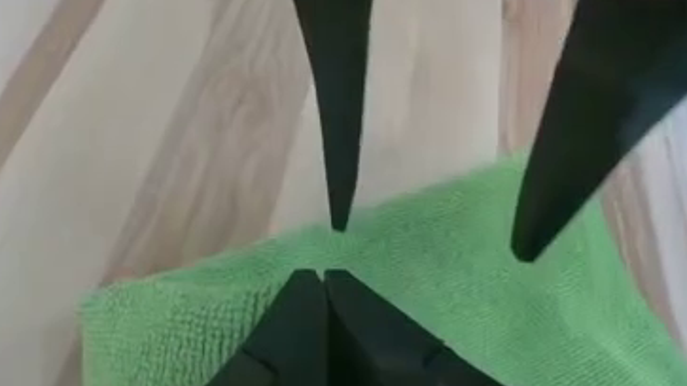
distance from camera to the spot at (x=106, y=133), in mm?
203
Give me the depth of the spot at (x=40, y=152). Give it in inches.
7
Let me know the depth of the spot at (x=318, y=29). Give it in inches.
6
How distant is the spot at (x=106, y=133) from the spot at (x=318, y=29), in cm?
10
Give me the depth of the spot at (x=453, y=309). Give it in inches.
9
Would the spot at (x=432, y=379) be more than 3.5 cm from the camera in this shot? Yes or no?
yes
